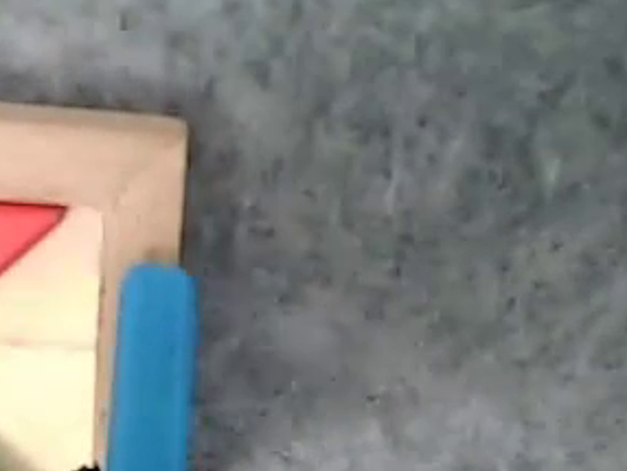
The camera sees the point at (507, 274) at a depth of 13.3 centimeters.
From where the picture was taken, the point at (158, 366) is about 11.3 centimeters away.
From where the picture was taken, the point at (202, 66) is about 12.1 centimeters away.
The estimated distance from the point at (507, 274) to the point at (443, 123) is 2.2 centimeters.
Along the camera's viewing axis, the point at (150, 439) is 11.1 centimeters out.
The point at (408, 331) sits 13.4 centimeters from the camera.
